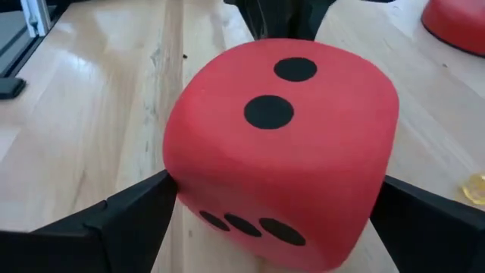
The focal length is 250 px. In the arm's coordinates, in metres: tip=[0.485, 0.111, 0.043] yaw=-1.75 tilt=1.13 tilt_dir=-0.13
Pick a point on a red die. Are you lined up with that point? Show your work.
Red die: at (283, 120)
Where the gripper would land if lowered vertically: (268, 178)
Offset right in the image ≈ 0.006 m
Offset up in the image ≈ -0.010 m, after correcting for the viewing angle (in raw pixels, the point is above the landing spot)
Image right, in the arm's axes = (cos(yaw), sin(yaw)) = (cos(-1.75), sin(-1.75)) = (-0.178, -0.984)
Image up, in the arm's axes = (-sin(yaw), cos(yaw)) = (0.984, -0.178)
Move = offset right × image right + offset up × image up = 0.006 × (-0.178, -0.984) + (-0.010) × (0.984, -0.178) = (-0.011, -0.004) m
New position = tip + move = (0.485, 0.111) + (-0.011, -0.004) = (0.474, 0.107) m
Distance to move = √((-0.011)² + (-0.004)²) = 0.012 m
Lined up (within 0.02 m)? 0.012 < 0.02, so yes
